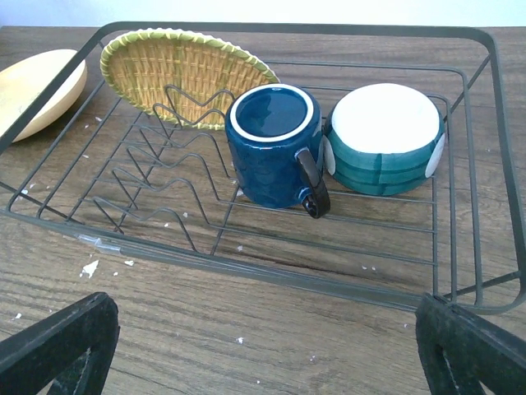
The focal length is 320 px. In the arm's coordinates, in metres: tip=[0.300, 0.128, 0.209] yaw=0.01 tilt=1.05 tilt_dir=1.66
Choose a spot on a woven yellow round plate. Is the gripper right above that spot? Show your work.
Woven yellow round plate: pixel (143, 61)
Going straight down, the gripper lands at: (299, 380)
Gap right in the image ≈ -0.123 m
Gap up in the image ≈ 0.244 m
Image right, in the arm's axes = (cos(yaw), sin(yaw)) = (cos(0.01), sin(0.01)) = (1.000, 0.010)
Image up, in the arm's axes = (-sin(yaw), cos(yaw)) = (-0.010, 1.000)
Move = gap right · image right + gap up · image up = -0.123 · (1.000, 0.010) + 0.244 · (-0.010, 1.000) = (-0.125, 0.243) m
Target = tip + move = (0.300, 0.128) + (-0.125, 0.243) = (0.175, 0.371) m
Distance to move = √((-0.125)² + 0.243²) = 0.273 m
Lined up (within 0.02 m)? 0.273 ≥ 0.02, so no
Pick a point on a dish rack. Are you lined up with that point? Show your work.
Dish rack: pixel (163, 201)
Going straight down, the gripper lands at: (299, 380)
Gap right in the image ≈ -0.145 m
Gap up in the image ≈ 0.178 m
Image right, in the arm's axes = (cos(yaw), sin(yaw)) = (cos(0.01), sin(0.01)) = (1.000, 0.010)
Image up, in the arm's axes = (-sin(yaw), cos(yaw)) = (-0.010, 1.000)
Move = gap right · image right + gap up · image up = -0.145 · (1.000, 0.010) + 0.178 · (-0.010, 1.000) = (-0.147, 0.177) m
Target = tip + move = (0.300, 0.128) + (-0.147, 0.177) = (0.153, 0.305) m
Distance to move = √((-0.147)² + 0.177²) = 0.230 m
Lined up (within 0.02 m)? 0.230 ≥ 0.02, so no
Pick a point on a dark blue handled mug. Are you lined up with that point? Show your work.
Dark blue handled mug: pixel (273, 123)
Going straight down, the gripper lands at: (299, 380)
Gap right in the image ≈ -0.006 m
Gap up in the image ≈ 0.175 m
Image right, in the arm's axes = (cos(yaw), sin(yaw)) = (cos(0.01), sin(0.01)) = (1.000, 0.010)
Image up, in the arm's axes = (-sin(yaw), cos(yaw)) = (-0.010, 1.000)
Move = gap right · image right + gap up · image up = -0.006 · (1.000, 0.010) + 0.175 · (-0.010, 1.000) = (-0.008, 0.175) m
Target = tip + move = (0.300, 0.128) + (-0.008, 0.175) = (0.292, 0.303) m
Distance to move = √((-0.008)² + 0.175²) = 0.175 m
Lined up (within 0.02 m)? 0.175 ≥ 0.02, so no
